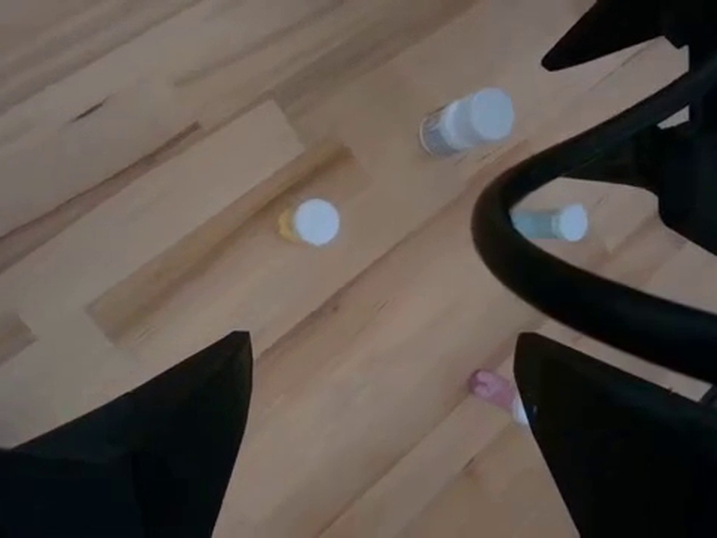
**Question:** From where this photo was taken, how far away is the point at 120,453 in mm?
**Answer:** Approximately 56 millimeters

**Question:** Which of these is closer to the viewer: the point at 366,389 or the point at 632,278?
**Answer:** The point at 366,389

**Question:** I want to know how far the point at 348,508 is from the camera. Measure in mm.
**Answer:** Approximately 360 millimeters

